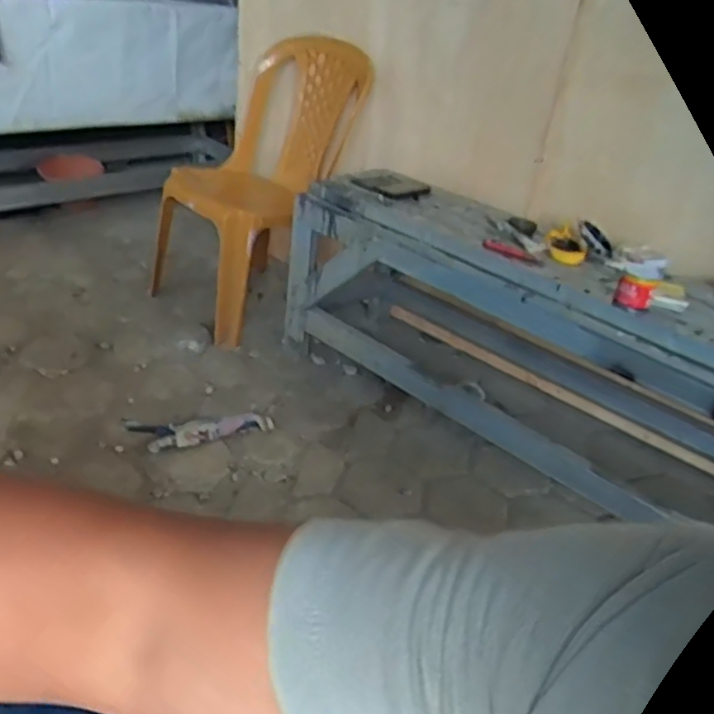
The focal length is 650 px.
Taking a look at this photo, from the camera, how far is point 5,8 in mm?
1967

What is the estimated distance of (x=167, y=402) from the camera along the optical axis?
1694mm

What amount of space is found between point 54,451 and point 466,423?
3.109 ft

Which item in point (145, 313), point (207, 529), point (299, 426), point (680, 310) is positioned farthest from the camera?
point (145, 313)

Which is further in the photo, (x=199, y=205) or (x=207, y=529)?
(x=199, y=205)

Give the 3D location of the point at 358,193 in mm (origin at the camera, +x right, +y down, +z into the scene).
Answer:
(3, -413, 1640)

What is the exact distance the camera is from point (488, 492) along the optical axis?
1.524 m

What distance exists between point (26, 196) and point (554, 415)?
6.786ft

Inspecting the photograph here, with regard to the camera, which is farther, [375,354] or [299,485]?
[375,354]

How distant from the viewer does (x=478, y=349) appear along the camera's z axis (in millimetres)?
1907

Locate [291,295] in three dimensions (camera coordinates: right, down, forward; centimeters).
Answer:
(-18.9, -17.7, 186.8)

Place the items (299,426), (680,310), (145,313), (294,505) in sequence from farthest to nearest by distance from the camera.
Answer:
1. (145,313)
2. (299,426)
3. (294,505)
4. (680,310)

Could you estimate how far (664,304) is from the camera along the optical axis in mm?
1189

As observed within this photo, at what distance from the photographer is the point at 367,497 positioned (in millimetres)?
1452

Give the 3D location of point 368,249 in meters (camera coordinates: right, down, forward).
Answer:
(0.029, -0.264, 1.586)

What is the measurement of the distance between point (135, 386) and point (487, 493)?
0.934 meters

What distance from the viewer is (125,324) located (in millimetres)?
1874

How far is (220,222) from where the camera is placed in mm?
1736

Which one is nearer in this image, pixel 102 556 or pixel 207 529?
pixel 102 556

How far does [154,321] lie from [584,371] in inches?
53.46

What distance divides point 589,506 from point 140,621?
132.4cm

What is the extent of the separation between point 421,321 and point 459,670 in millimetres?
1801

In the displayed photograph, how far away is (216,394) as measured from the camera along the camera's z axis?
176.0 centimetres
